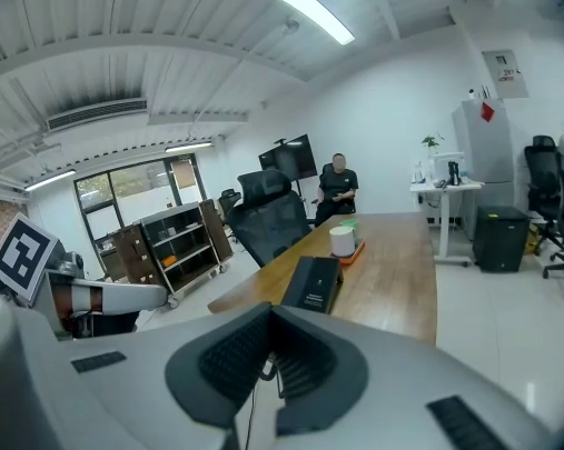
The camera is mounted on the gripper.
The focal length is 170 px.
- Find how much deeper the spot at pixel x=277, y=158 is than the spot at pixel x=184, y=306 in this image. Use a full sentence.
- The additional distance from the camera to the spot at pixel x=277, y=158, beyond the spot at pixel x=184, y=306, is 1.36 m.
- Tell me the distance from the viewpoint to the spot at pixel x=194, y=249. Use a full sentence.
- The spot at pixel x=194, y=249 has a depth from the camera of 1.95 m.
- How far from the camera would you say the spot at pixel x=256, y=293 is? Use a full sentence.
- The spot at pixel x=256, y=293 has a depth from the camera of 0.52 m.
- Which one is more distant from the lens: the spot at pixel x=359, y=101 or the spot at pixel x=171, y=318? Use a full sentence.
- Between the spot at pixel x=359, y=101 and the spot at pixel x=171, y=318, the object deeper in the scene is the spot at pixel x=359, y=101.
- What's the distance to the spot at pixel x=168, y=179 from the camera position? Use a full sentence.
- Along the camera's viewing axis, the spot at pixel x=168, y=179 is 3.86 m out.
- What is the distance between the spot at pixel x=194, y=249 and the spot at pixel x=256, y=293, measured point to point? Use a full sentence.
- Measured in 3D, the distance from the spot at pixel x=194, y=249 to the spot at pixel x=256, y=293 is 1.77 m.
